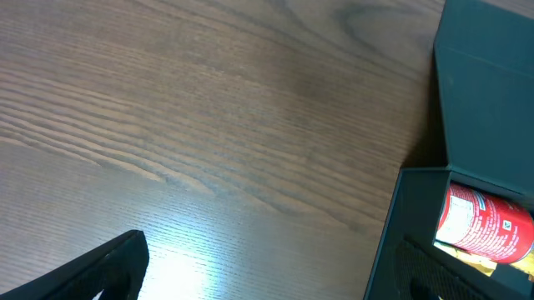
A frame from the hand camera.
Q: Is the can located at [486, 225] at a distance of less than 50 centimetres from the tips of the gripper fingers? Yes or no?
A: Yes
